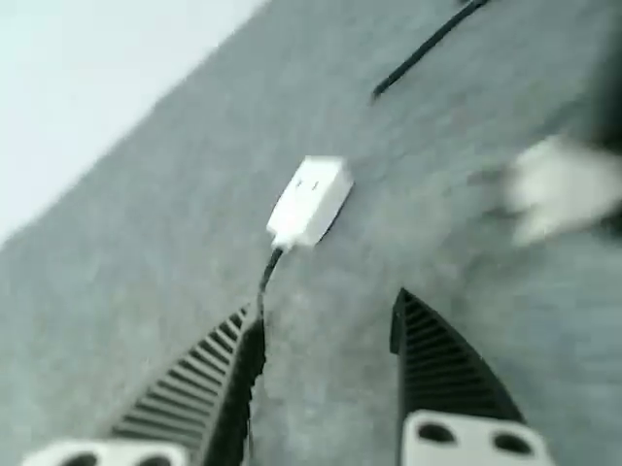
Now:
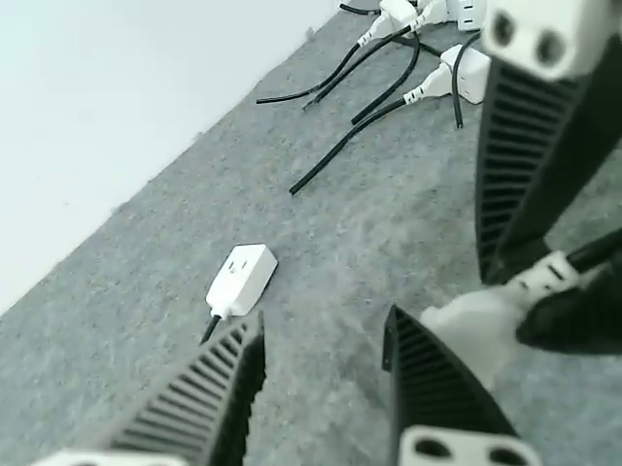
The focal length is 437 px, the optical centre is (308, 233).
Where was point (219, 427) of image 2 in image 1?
on the gripper
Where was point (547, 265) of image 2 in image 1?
moved
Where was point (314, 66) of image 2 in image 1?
out of view
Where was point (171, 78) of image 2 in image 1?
out of view
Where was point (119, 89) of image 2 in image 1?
out of view
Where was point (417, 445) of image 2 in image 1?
on the gripper
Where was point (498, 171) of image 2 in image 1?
on the gripper
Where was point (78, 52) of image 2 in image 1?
out of view
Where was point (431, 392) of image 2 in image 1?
on the gripper
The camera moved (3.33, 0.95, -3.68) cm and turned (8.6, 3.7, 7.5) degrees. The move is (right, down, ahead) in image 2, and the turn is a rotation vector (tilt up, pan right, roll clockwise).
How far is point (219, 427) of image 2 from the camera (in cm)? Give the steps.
Same point in image 1: it moves with the camera, so can't triangulate
Depth by eye ≈ 8.1 cm
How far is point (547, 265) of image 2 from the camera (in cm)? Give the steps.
Same point in image 1: it moved, so can't triangulate
Depth by eye ≈ 10.8 cm
